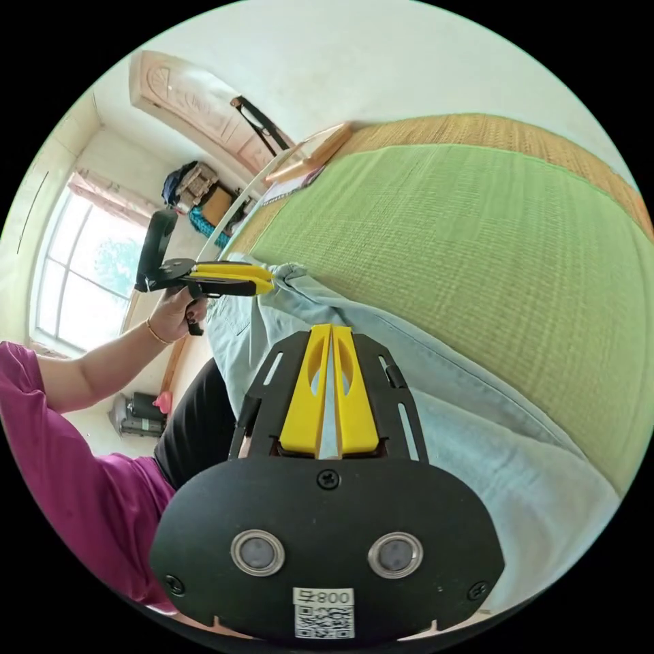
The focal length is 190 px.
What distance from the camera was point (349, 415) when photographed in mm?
69

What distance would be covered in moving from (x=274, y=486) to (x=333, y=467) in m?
0.017

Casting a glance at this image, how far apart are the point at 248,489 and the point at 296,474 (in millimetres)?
14

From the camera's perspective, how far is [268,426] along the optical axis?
0.063 metres

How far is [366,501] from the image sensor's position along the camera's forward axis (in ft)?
0.127

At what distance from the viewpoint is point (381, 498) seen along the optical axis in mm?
39

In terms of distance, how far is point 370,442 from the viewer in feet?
0.197

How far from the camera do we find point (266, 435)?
60 millimetres

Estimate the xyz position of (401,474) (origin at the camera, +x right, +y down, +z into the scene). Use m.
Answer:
(0.021, 0.041, 0.045)

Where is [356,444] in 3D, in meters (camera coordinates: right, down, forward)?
(0.009, 0.039, 0.060)

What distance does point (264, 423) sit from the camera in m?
0.064

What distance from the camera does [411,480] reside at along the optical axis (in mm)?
43

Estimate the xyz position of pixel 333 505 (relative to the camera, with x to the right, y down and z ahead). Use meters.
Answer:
(0.001, 0.045, 0.038)

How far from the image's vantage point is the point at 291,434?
0.061 m
